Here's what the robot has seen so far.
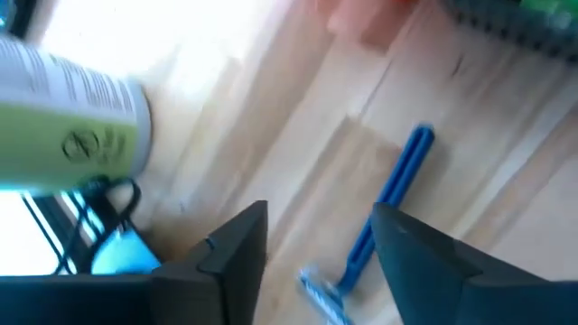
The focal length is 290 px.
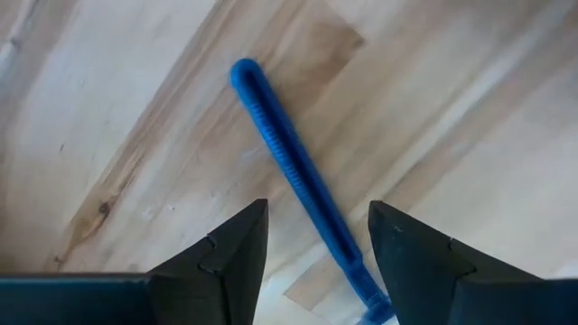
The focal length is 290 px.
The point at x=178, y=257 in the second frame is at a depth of 0.064 m.
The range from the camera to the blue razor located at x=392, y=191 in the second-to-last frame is 0.167 m.
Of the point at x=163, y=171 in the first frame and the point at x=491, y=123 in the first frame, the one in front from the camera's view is the point at x=491, y=123 in the first frame.
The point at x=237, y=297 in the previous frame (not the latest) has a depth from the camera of 0.066 m.
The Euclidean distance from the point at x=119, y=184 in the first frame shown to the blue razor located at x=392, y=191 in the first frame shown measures 0.234 m.
